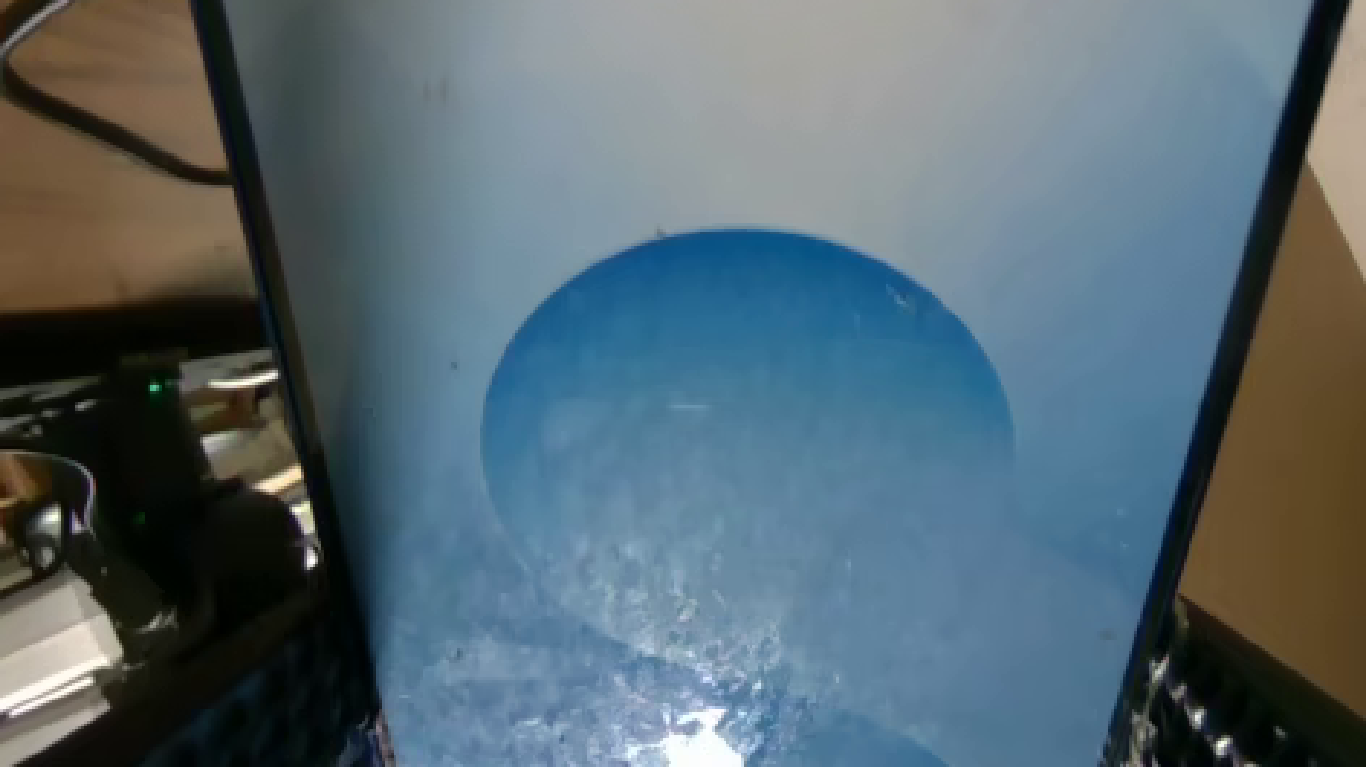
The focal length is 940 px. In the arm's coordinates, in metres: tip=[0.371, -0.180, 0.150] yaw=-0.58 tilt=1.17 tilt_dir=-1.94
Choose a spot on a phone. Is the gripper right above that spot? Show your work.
Phone: at (768, 105)
Spot straight below the gripper: (745, 637)
Error right in the image ≈ 0.022 m
Error up in the image ≈ 0.030 m
Image right, in the arm's axes = (cos(yaw), sin(yaw)) = (cos(-0.58), sin(-0.58)) = (0.836, -0.548)
Image up, in the arm's axes = (-sin(yaw), cos(yaw)) = (0.548, 0.836)
Move = error right · image right + error up · image up = 0.022 · (0.836, -0.548) + 0.030 · (0.548, 0.836) = (0.035, 0.013) m
Goal = tip + move = (0.371, -0.180) + (0.035, 0.013) = (0.406, -0.167) m
Distance to move = √(0.035² + 0.013²) = 0.037 m
Lined up (within 0.02 m)? 0.037 ≥ 0.02, so no
